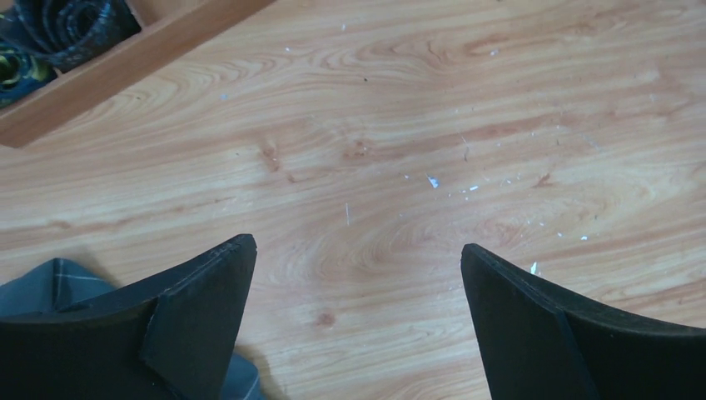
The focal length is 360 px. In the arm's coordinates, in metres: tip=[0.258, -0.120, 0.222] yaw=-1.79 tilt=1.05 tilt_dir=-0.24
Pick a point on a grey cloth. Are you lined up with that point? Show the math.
Grey cloth: pixel (60, 283)
Where the gripper would land, going straight down: (350, 259)
Error right in the image ≈ -0.255 m
Error up in the image ≈ -0.028 m
Image right, in the arm's axes = (cos(yaw), sin(yaw)) = (cos(-1.79), sin(-1.79)) = (-0.217, -0.976)
Image up, in the arm's axes = (-sin(yaw), cos(yaw)) = (0.976, -0.217)
Move = error right · image right + error up · image up = -0.255 · (-0.217, -0.976) + (-0.028) · (0.976, -0.217) = (0.028, 0.255) m
Goal = tip + move = (0.258, -0.120) + (0.028, 0.255) = (0.286, 0.135) m
Length of the move = √(0.028² + 0.255²) = 0.257 m
Lined up (within 0.02 m)? 0.257 ≥ 0.02, so no
